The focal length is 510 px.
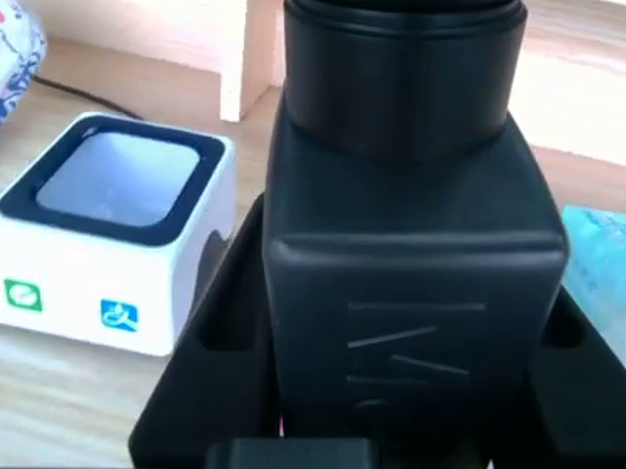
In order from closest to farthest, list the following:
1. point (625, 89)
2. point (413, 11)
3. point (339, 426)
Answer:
point (413, 11) → point (339, 426) → point (625, 89)

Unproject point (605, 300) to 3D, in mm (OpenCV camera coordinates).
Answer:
(157, 36, 265)

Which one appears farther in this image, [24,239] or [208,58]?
[208,58]

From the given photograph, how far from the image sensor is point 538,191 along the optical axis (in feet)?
0.215

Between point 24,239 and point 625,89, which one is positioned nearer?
point 24,239

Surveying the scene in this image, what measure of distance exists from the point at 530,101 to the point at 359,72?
1.505 feet

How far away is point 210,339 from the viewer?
0.084m

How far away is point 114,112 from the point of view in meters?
0.465

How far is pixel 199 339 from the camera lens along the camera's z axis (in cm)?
8.2

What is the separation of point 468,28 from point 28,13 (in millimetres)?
477

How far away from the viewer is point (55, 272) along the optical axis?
23.6cm

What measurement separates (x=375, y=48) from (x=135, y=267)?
0.636ft

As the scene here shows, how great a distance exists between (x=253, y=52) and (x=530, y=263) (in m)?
0.440

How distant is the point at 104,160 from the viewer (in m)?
0.289

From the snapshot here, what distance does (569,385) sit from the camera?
0.075 metres

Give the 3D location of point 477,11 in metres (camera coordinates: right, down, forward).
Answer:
(0.020, -0.027, 0.060)

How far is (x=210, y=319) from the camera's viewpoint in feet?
0.279

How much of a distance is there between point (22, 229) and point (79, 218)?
2.4cm

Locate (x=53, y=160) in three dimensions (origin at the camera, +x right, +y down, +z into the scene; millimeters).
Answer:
(-136, -39, 272)

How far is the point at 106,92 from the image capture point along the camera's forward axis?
483 millimetres

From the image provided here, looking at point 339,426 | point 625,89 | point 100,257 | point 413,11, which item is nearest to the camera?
point 413,11

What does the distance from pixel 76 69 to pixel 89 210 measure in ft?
1.000

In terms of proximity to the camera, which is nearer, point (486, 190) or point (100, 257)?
point (486, 190)
